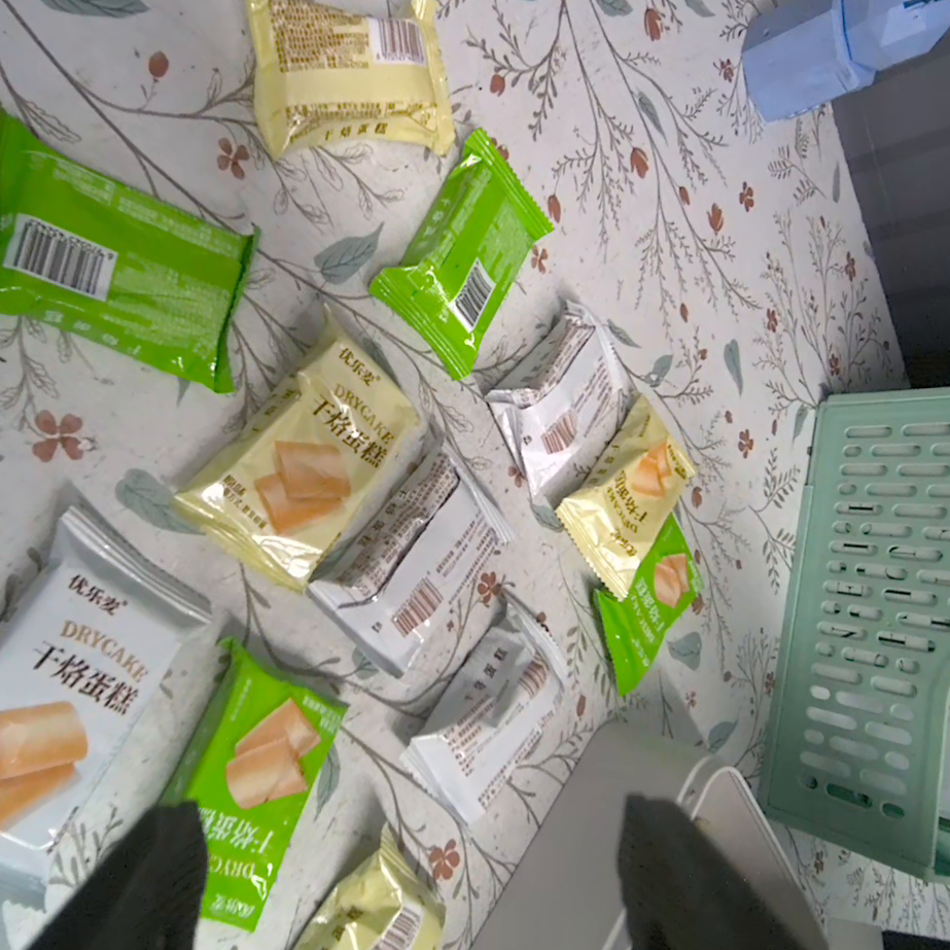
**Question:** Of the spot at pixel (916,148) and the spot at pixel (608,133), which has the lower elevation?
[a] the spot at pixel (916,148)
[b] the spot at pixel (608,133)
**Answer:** b

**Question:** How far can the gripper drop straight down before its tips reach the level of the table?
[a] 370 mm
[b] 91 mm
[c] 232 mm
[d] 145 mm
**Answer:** d

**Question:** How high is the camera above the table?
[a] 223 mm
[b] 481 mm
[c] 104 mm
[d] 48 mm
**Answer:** a

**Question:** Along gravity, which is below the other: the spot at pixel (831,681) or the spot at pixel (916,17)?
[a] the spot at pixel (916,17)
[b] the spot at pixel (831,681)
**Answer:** b

